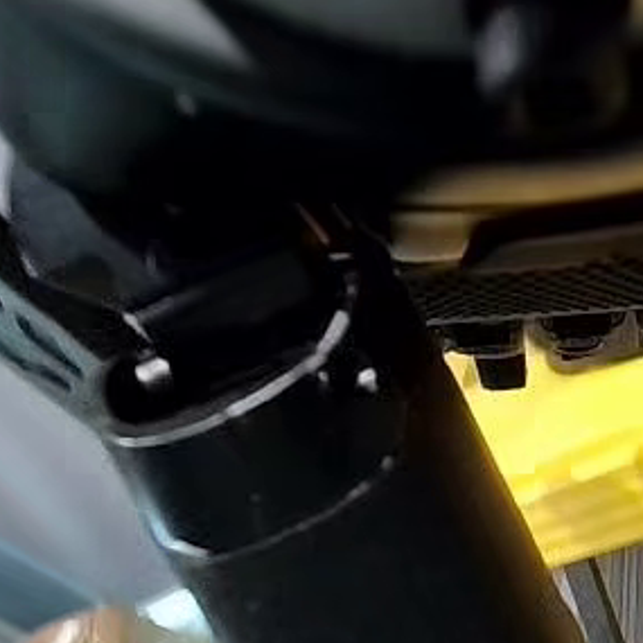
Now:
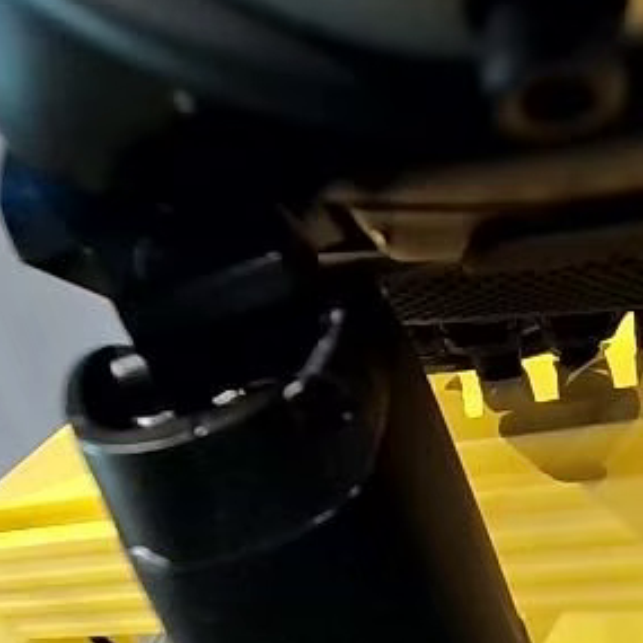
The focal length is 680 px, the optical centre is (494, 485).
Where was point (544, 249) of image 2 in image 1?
on the gripper
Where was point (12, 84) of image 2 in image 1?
on the gripper
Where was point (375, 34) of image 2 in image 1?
on the gripper
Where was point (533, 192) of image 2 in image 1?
on the gripper
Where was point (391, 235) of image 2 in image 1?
on the gripper
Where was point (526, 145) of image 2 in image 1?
on the gripper
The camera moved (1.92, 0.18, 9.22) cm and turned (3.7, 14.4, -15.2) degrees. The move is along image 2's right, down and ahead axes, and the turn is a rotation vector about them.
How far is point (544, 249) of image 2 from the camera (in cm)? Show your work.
In image 1: it moves with the camera, so can't triangulate
Depth: about 6.3 cm
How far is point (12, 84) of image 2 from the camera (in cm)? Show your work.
In image 1: it moves with the camera, so can't triangulate
Depth: about 4.9 cm
